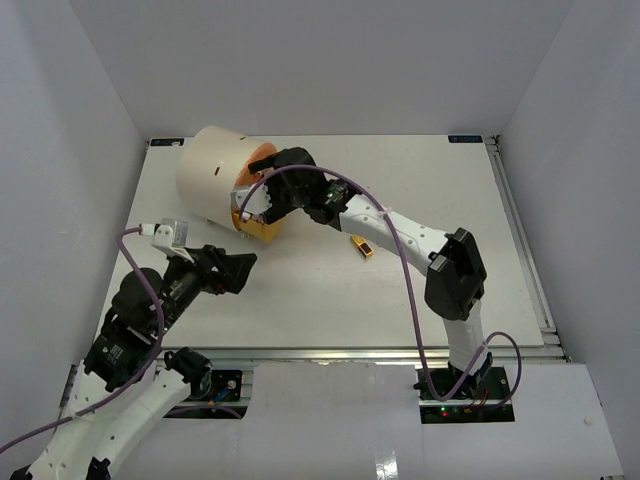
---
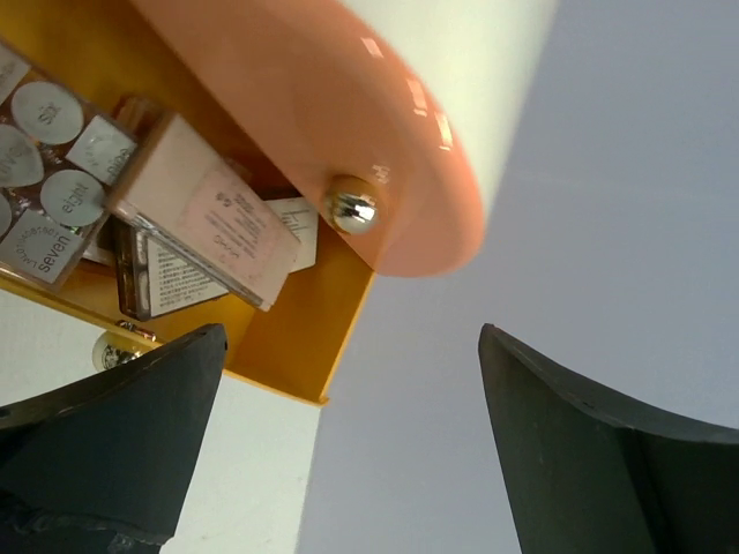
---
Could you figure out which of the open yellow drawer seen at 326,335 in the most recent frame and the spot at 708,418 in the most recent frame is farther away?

the spot at 708,418 in the most recent frame

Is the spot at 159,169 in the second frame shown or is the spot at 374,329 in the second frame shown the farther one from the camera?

the spot at 374,329 in the second frame shown

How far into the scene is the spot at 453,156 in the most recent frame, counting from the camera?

14.7 centimeters

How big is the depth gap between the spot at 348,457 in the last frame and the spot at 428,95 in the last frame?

46.6 centimeters

